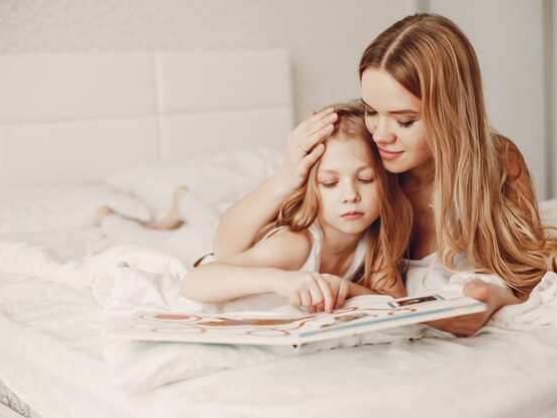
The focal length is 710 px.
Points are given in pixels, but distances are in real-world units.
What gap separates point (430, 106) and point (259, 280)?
0.49 m

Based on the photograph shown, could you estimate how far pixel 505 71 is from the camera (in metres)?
3.46

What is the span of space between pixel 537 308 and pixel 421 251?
416 mm

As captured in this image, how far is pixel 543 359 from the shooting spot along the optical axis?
1.13 m

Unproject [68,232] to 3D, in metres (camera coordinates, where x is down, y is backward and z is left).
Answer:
(0.08, -2.34, 0.69)

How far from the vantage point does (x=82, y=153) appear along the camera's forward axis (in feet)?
9.18

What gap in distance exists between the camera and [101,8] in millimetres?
2870

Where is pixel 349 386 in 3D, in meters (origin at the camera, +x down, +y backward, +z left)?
(0.26, -1.01, -0.10)

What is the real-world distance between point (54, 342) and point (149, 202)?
133cm

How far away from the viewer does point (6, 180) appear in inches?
105

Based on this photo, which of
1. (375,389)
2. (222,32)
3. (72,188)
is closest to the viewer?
(375,389)

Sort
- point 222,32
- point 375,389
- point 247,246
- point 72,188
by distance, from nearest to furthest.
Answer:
1. point 375,389
2. point 247,246
3. point 72,188
4. point 222,32

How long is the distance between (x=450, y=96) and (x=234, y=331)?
69 centimetres

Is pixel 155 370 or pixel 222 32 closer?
pixel 155 370

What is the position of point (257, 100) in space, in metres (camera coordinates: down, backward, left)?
(-0.49, -3.21, 0.09)

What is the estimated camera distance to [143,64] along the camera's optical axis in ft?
9.57

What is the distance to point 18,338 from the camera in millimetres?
1399

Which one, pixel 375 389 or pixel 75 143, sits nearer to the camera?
pixel 375 389

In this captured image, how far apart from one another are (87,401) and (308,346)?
1.22 ft

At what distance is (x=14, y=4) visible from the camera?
268 centimetres

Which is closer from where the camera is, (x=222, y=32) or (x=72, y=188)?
(x=72, y=188)

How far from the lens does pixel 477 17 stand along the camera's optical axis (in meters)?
3.60

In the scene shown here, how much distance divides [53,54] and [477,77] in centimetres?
181
